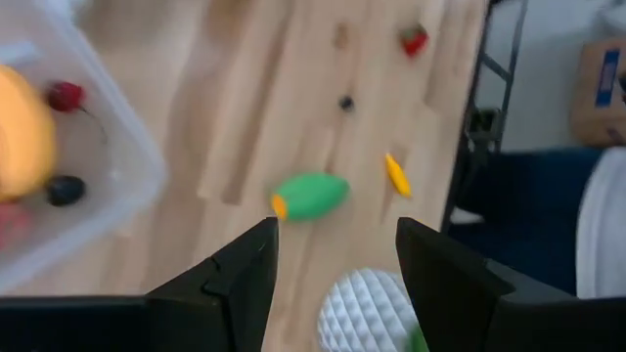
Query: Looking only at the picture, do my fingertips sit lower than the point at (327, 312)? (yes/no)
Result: No.
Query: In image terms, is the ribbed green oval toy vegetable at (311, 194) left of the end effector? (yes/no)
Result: yes
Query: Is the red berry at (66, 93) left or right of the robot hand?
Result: Left, that's it.
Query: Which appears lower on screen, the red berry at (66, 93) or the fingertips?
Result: In the photo, the fingertips appear lower than the red berry at (66, 93).
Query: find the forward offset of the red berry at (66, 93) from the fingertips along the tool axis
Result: 14.4 cm ahead.
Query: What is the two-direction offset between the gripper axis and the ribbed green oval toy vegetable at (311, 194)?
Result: It's 1.5 cm left and 7.6 cm down.
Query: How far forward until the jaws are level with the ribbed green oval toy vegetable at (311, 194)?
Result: 21.6 cm or so.
